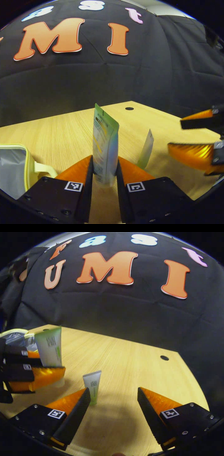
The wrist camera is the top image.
The big tube at column 105, row 146 is how far from the camera?
Options: 3.9 in | 17.4 in | 6.4 in | 10.6 in
3.9 in
The spot at column 115, row 127 is how far from the camera?
Options: 2.2 in | 3.7 in
3.7 in
The spot at column 162, row 159 is how far from the camera?
Options: 19.0 in | 9.0 in | 4.3 in | 40.2 in
9.0 in
The spot at column 151, row 47 is how far from the camera?
Options: 15.1 in | 24.7 in | 40.5 in
24.7 in
The spot at column 125, row 90 is how far from the camera?
Options: 28.6 in | 131.1 in | 61.3 in | 13.4 in
28.6 in
The spot at column 31, row 165 is how far from the camera?
Options: 17.5 in | 31.0 in | 5.6 in | 9.9 in
5.6 in
So how much further back is the spot at column 170, row 86 than the spot at column 65, row 117, then?
Options: 27.0 in | 12.8 in | 57.1 in
12.8 in
The big tube at column 105, row 146 to the spot at column 151, row 47, how far?
Options: 103.3 in | 72.8 in | 51.4 in | 36.2 in
36.2 in
